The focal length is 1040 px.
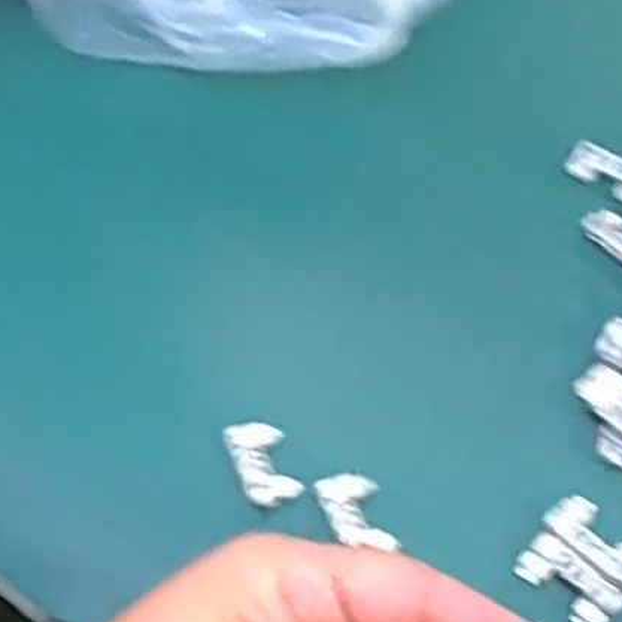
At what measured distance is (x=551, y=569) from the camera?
33.5 cm

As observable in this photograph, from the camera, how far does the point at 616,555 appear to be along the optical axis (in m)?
0.334

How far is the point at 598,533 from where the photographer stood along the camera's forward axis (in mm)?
343

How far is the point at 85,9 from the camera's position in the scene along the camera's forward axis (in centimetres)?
47.9

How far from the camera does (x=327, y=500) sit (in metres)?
0.352

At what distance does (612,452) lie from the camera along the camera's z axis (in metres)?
0.356

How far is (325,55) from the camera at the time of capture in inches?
18.02

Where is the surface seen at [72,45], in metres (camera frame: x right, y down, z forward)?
(-0.107, -0.118, 0.479)

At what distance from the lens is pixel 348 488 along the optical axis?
1.174ft

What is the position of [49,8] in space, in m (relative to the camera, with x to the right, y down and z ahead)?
(-0.115, -0.133, 0.473)

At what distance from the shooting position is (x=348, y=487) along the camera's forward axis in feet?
1.176
